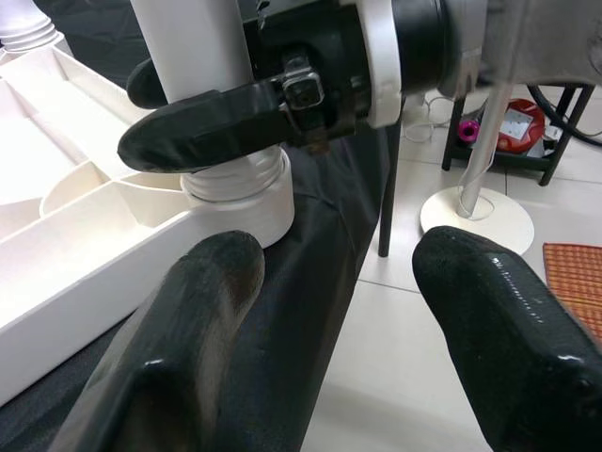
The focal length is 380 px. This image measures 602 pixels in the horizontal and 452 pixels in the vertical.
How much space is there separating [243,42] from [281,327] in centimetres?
11.8

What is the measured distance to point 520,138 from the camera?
3.247 ft

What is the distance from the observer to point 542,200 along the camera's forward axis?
973 mm

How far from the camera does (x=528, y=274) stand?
0.07 m

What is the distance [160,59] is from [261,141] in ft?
0.15

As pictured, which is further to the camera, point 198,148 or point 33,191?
point 33,191

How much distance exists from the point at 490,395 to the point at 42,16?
1.380 feet

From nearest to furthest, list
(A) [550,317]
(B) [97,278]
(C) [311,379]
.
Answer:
(A) [550,317] < (B) [97,278] < (C) [311,379]

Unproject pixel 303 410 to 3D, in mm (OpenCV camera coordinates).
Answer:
(-1, 85, 176)

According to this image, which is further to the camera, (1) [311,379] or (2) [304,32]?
(1) [311,379]

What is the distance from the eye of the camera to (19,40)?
0.31 meters

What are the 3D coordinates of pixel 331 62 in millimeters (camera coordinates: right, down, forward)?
(9, -55, 129)

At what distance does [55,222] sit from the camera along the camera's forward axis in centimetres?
17.1

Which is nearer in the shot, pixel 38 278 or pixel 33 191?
pixel 38 278

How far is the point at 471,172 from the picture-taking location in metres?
0.87

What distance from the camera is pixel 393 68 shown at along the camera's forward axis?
4.93 inches

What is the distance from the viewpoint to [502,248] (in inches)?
3.03

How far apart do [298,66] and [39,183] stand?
0.19 metres

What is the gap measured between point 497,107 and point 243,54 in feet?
2.57

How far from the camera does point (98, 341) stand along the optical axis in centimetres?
16.5

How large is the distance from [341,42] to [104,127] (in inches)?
7.76

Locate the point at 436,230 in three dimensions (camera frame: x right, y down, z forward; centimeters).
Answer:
(3.4, 0.1, 9.8)

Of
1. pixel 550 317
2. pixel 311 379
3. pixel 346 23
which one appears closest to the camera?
pixel 550 317
